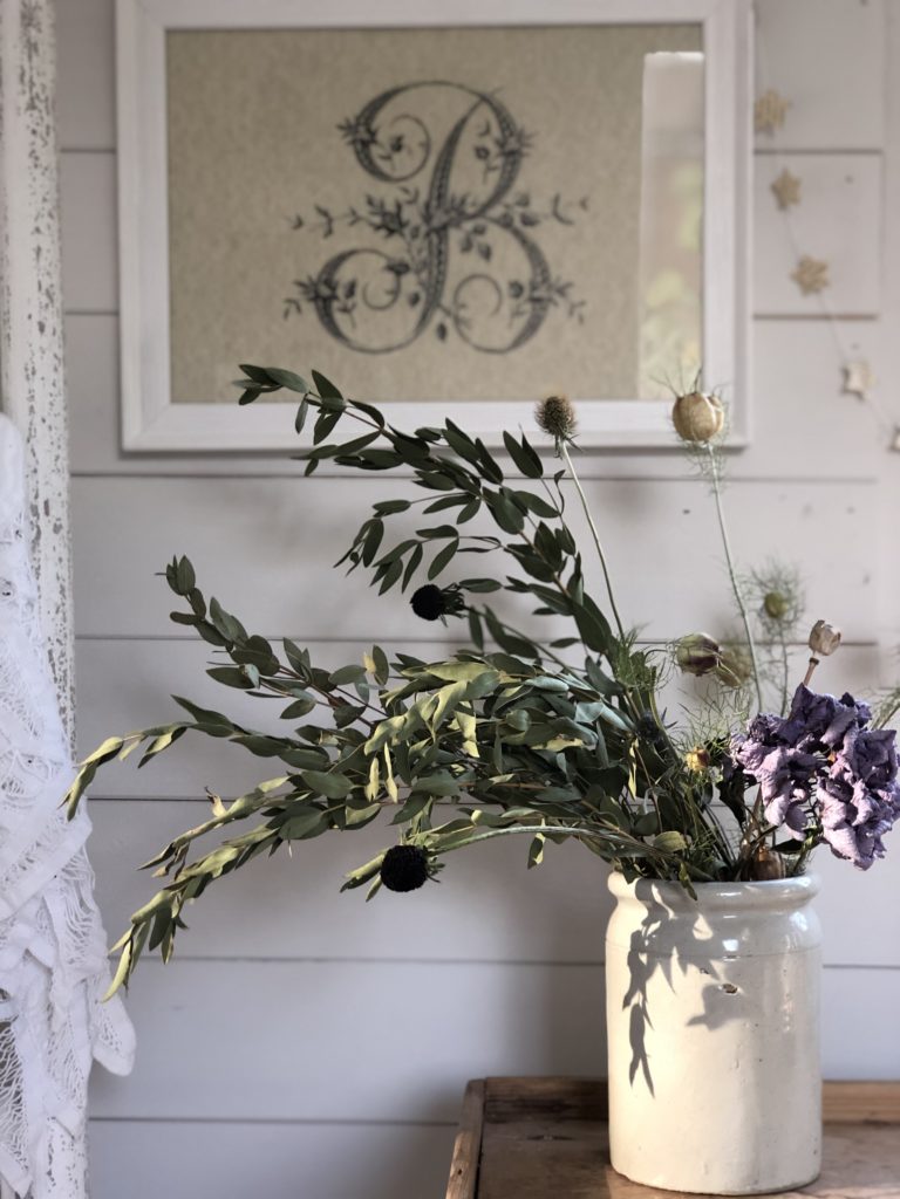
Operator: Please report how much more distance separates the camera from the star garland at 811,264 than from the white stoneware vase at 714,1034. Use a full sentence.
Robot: Measured from the camera, the star garland at 811,264 sits behind the white stoneware vase at 714,1034 by 0.24 m.
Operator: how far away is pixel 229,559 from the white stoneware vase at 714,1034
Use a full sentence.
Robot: The real-world distance between the white stoneware vase at 714,1034 and pixel 229,559 is approximately 0.55 m.
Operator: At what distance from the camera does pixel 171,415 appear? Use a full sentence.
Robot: The camera is separated from pixel 171,415 by 1.55 m.
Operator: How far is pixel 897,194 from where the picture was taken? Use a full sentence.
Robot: From the lens, pixel 897,194 is about 1.55 m away.
